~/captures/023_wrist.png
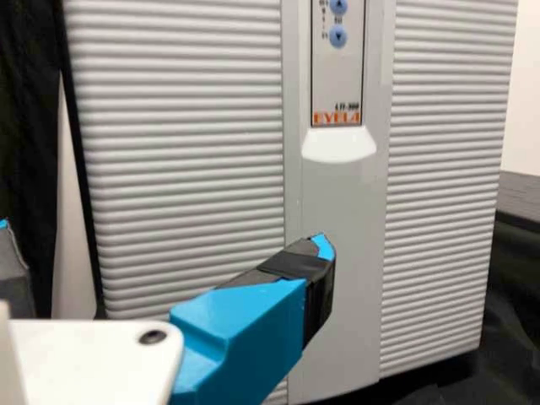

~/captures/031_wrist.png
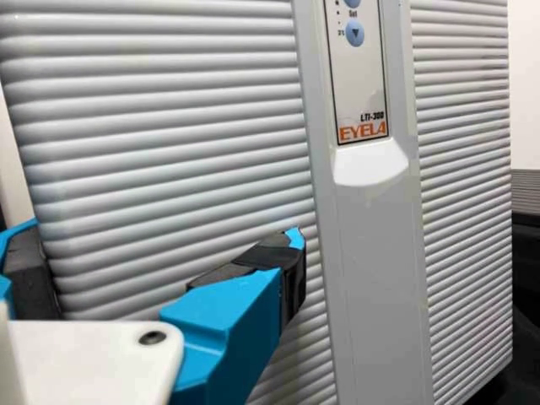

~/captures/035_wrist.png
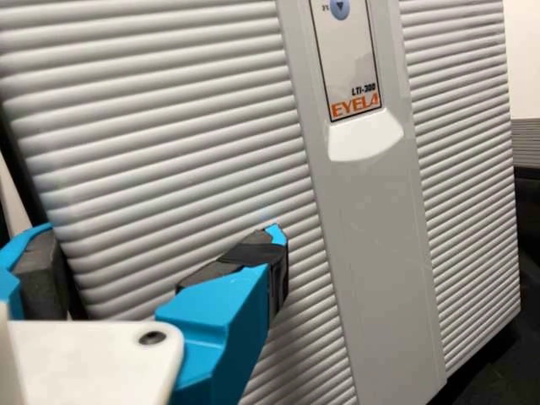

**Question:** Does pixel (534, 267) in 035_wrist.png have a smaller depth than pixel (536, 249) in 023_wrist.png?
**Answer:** yes

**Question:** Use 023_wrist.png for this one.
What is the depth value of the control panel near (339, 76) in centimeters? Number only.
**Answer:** 26

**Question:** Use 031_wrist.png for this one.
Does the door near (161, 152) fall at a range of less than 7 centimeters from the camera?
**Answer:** no

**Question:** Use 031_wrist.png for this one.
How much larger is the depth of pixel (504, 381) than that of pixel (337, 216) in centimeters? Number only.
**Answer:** 15

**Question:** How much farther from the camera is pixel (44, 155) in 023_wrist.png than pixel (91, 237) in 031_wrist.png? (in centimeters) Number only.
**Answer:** 67

